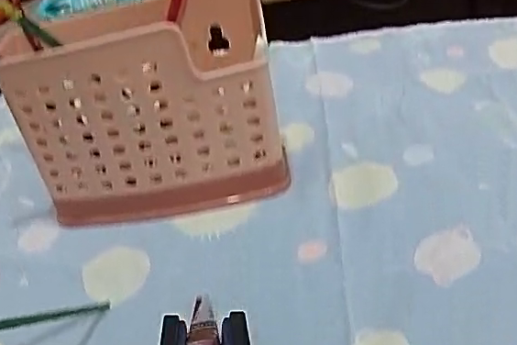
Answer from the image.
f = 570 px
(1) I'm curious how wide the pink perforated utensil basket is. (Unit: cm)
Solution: 17.9 cm.
